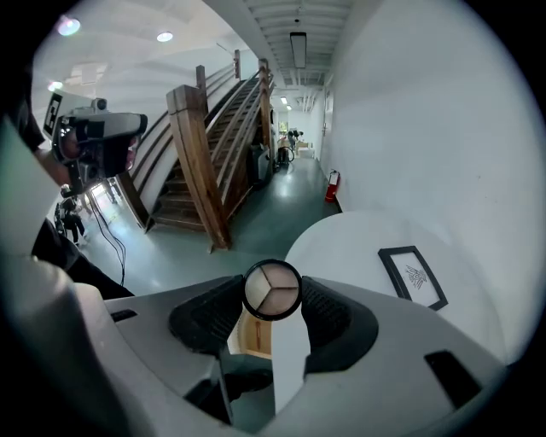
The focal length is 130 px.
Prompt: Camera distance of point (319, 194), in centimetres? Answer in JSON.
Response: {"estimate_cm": 204.8}

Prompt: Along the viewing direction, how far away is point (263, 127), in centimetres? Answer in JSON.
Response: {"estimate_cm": 222.7}

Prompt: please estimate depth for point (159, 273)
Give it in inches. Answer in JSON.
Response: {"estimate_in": 36.7}

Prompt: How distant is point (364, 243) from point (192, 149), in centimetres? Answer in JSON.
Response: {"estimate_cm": 90.8}

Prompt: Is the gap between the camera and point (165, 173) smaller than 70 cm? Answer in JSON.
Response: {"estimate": false}

